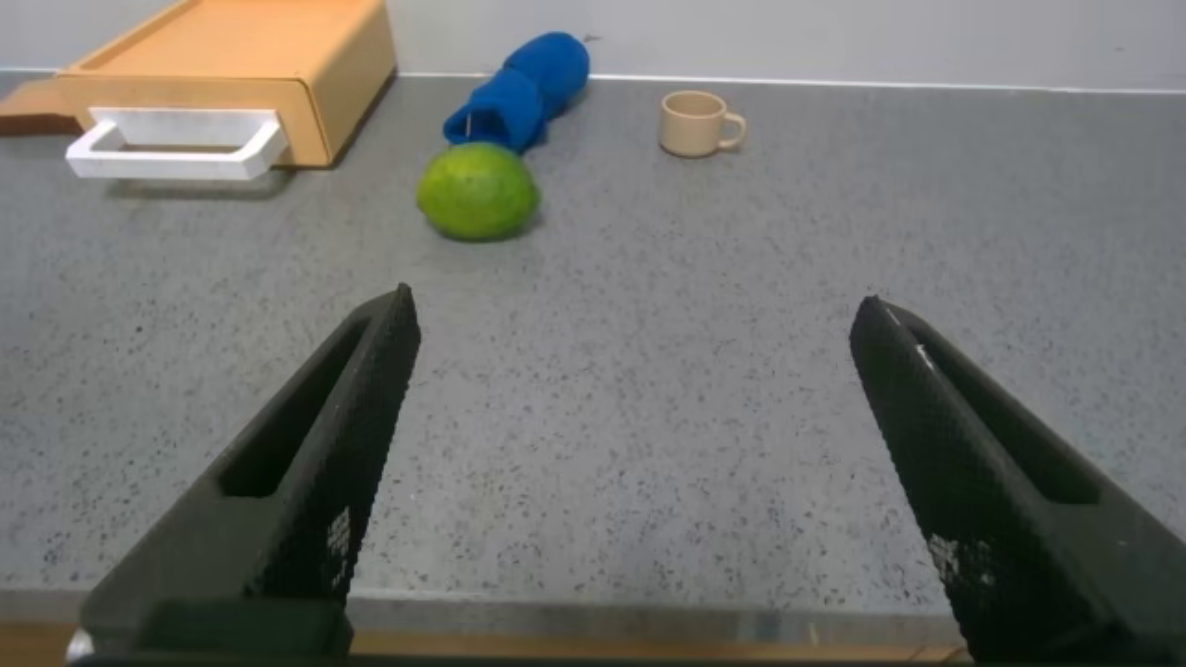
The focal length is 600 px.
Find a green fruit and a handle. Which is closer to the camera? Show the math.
Green fruit: at (475, 193), depth ≈ 40.2 cm
Handle: at (245, 128), depth ≈ 47.2 cm
Comparison: 40.2 < 47.2
Answer: green fruit
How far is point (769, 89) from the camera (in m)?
0.64
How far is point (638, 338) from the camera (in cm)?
36.8
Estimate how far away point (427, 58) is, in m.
0.64
